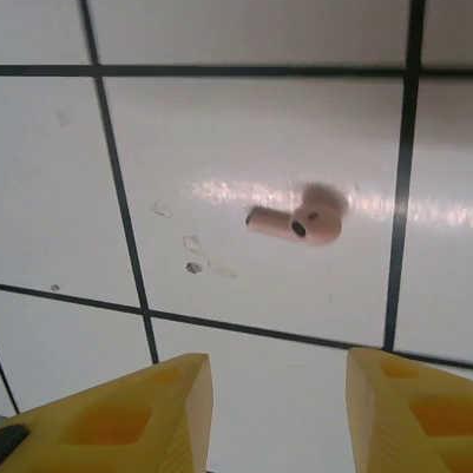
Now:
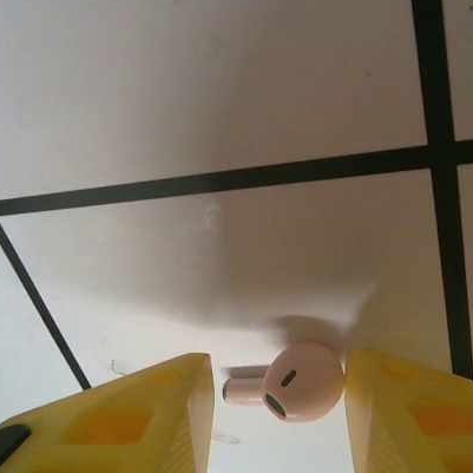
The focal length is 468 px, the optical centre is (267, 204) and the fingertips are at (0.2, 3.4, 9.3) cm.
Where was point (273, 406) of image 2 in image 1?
[295, 229]
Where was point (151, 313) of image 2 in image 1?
[200, 164]
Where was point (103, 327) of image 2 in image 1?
[157, 172]
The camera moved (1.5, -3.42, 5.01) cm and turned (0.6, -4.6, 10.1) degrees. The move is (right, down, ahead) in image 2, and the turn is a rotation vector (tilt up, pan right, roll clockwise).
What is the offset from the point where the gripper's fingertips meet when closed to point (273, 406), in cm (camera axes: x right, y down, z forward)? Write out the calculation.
In image 1: (295, 229)
Lens distortion: small
With the camera's turn undone = (295, 229) rotated by (-0.6, 4.6, -10.1) degrees = (337, 225)
Parallax in y = 225 - 406 = -181 px
Pixels from centre = 225 - 204 = 21 px
Depth = (focal length * move down - pixels from centre * move ahead) / parallax = (468 * (-3.42) - 21 * 5.01) / (-181) = (-1600.56 - 105.21) / (-181) = -1705.77 / (-181) = 9.4 cm
Right of the camera = (x - centre x) * depth / focal length = (273 - 267) * 9.4 / 468 = 0.1 cm
Down from the camera = (y - centre y) * depth / focal length = (406 - 204) * 9.4 / 468 = 4.1 cm
Offset = (right, down, depth) - fingertips = (0.1, 4.1, 9.4) - (0.2, 3.4, 9.3) = (-0.1, 0.7, 0.1) cm
Between the fingers? yes
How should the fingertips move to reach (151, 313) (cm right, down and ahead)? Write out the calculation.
In image 1: (200, 164)
Lens distortion: small
With the camera's turn undone = (200, 164) rotated by (-0.6, 4.6, -10.1) degrees = (232, 178)
Parallax in y = 178 - 313 = -135 px
Pixels from centre = 178 - 204 = -26 px
Depth = (focal length * move down - pixels from centre * move ahead) / parallax = (468 * (-3.42) - (-26) * 5.01) / (-135) = (-1600.56 - (-130.26)) / (-135) = -1470.3 / (-135) = 10.9 cm
Right of the camera = (x - centre x) * depth / focal length = (151 - 267) * 10.9 / 468 = -2.7 cm
Down from the camera = (y - centre y) * depth / focal length = (313 - 204) * 10.9 / 468 = 2.5 cm
Offset = (right, down, depth) - fingertips = (-2.7, 2.5, 10.9) - (0.2, 3.4, 9.3) = (-2.9, -0.9, 1.6) cm
Between the fingers? no
